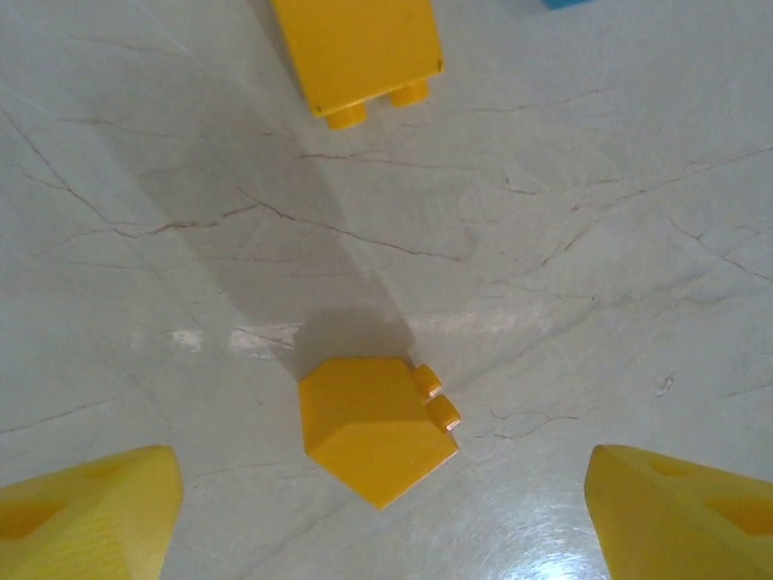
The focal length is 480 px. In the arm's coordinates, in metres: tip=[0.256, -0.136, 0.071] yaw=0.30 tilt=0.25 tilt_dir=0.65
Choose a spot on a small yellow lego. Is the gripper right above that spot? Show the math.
Small yellow lego: pixel (377, 429)
Where the gripper would land: (339, 343)
Offset right in the image ≈ 0.005 m
Offset up in the image ≈ -0.009 m
Image right, in the arm's axes = (cos(yaw), sin(yaw)) = (cos(0.30), sin(0.30)) = (0.955, 0.296)
Image up, in the arm's axes = (-sin(yaw), cos(yaw)) = (-0.296, 0.955)
Move = offset right × image right + offset up × image up = 0.005 × (0.955, 0.296) + (-0.009) × (-0.296, 0.955) = (0.007, -0.007) m
Goal = tip + move = (0.256, -0.136) + (0.007, -0.007) = (0.263, -0.143) m
Distance to move = √(0.007² + (-0.007)²) = 0.010 m
Lined up (within 0.02 m)? 0.010 < 0.02, so yes
